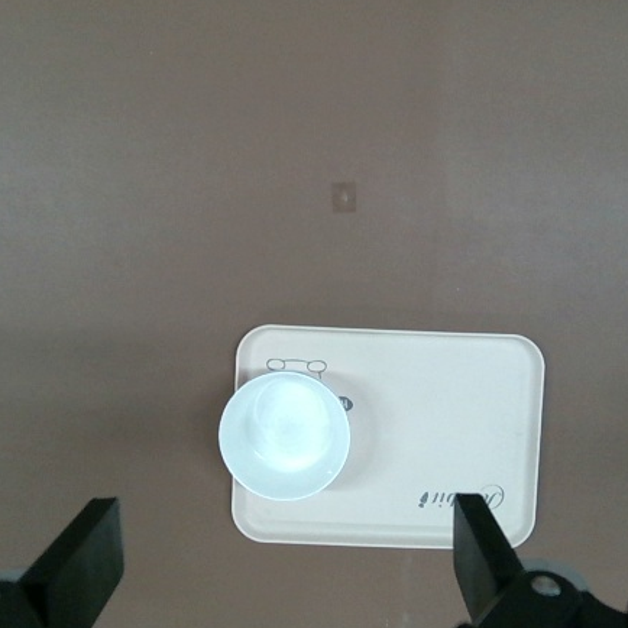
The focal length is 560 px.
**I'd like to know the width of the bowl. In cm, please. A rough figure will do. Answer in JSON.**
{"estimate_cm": 12}

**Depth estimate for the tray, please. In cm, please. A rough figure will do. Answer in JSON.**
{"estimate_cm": 57}

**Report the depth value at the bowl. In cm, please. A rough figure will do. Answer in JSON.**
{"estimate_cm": 55}

